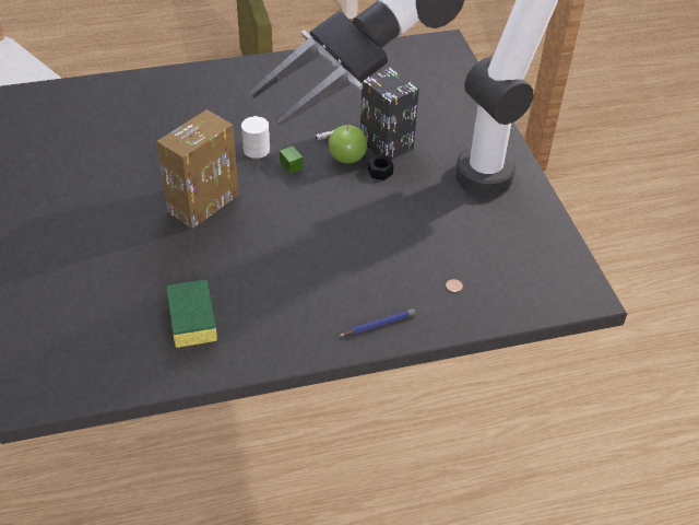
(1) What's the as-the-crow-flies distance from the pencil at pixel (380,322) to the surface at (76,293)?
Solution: 1.5 ft
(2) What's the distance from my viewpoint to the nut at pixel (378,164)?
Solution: 5.3 ft
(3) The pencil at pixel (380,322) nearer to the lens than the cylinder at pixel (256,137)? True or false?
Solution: True
